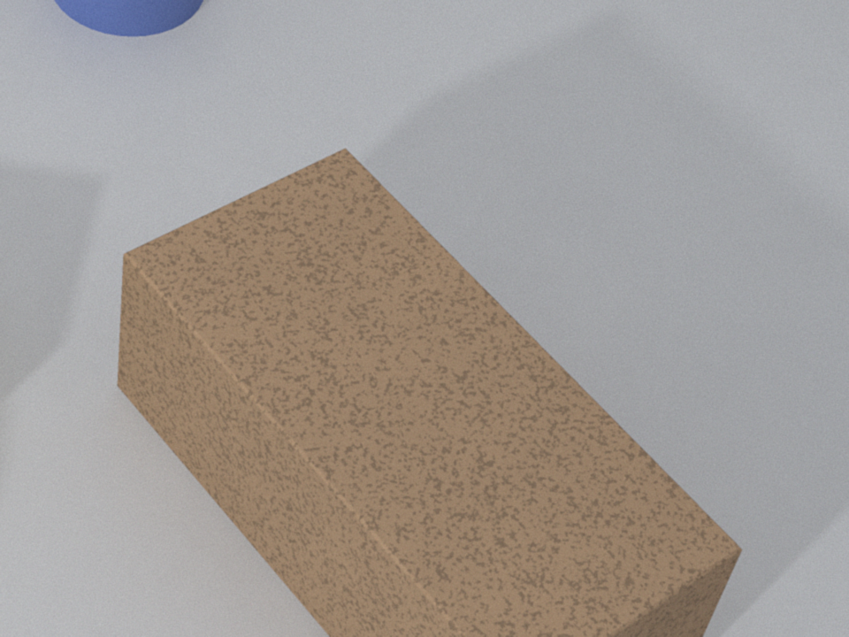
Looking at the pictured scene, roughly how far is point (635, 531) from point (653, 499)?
13 millimetres

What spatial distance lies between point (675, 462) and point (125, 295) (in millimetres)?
191

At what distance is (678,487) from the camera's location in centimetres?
61.5

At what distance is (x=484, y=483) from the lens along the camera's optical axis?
1.988 feet

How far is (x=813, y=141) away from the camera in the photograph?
81.5 cm

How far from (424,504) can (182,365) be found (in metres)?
0.09

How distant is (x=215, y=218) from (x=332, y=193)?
0.04 meters

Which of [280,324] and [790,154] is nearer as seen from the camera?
[280,324]

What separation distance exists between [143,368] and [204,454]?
3.5 cm

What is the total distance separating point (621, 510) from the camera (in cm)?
60.7

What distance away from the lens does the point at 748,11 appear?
2.816ft

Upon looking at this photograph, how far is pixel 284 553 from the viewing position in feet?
2.11

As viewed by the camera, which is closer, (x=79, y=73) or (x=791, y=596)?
(x=791, y=596)

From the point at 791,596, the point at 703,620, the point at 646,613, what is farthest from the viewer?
the point at 791,596

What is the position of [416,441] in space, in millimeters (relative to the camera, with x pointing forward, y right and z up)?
(612, -2, -36)

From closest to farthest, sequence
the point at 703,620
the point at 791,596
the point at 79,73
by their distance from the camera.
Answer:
the point at 703,620
the point at 791,596
the point at 79,73

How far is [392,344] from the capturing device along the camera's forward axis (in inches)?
24.97

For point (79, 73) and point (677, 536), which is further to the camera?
point (79, 73)

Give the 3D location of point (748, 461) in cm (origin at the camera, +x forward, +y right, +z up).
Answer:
(71.0, 10.8, -4.8)

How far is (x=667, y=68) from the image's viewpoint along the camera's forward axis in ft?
2.72

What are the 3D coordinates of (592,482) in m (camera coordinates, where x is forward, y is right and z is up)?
(0.612, 0.049, -0.047)

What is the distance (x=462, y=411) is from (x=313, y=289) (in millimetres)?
61

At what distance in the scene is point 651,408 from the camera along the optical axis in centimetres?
71.9
